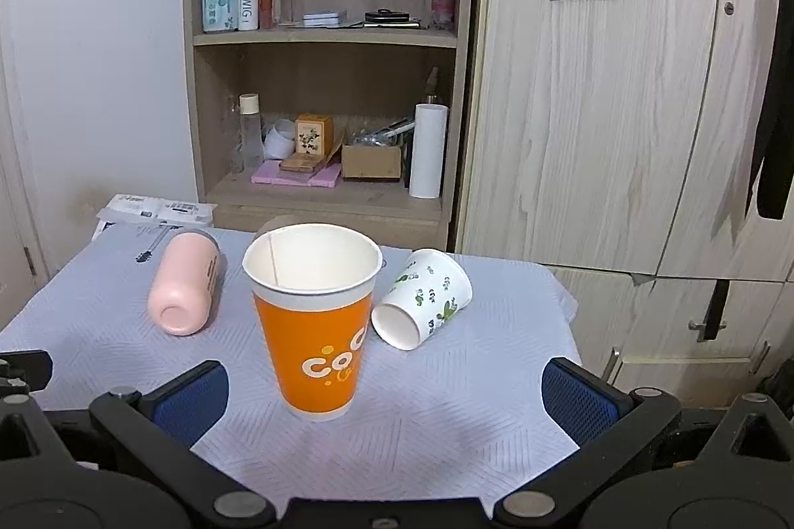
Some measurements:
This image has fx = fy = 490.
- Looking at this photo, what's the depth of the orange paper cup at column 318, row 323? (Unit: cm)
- around 30.3 centimeters
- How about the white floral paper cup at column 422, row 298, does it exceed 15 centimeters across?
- no
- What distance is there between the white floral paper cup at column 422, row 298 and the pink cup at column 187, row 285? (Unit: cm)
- around 21.5 centimeters
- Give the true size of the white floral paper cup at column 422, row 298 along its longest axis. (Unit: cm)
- around 10.1 centimeters
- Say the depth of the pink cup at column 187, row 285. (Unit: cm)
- around 42.3 centimeters
